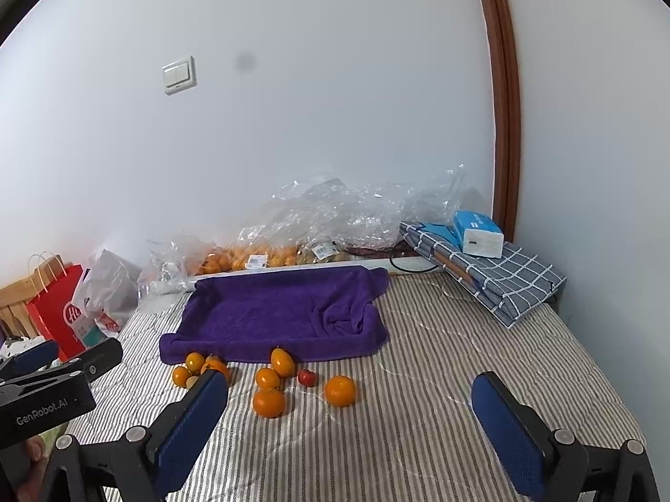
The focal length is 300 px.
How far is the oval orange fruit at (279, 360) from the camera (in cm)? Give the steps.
Real size: about 4.4 cm
Endpoints: (271, 353), (294, 374)
Size in pixels = sqrt((294 - 271)^2 + (374 - 353)^2) = 31 px
Distance from the camera = focal length * real size / size in pixels = 300 * 4.4 / 31 = 42.6 cm
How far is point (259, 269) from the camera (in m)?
0.616
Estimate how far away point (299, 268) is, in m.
0.584
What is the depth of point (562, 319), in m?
0.531
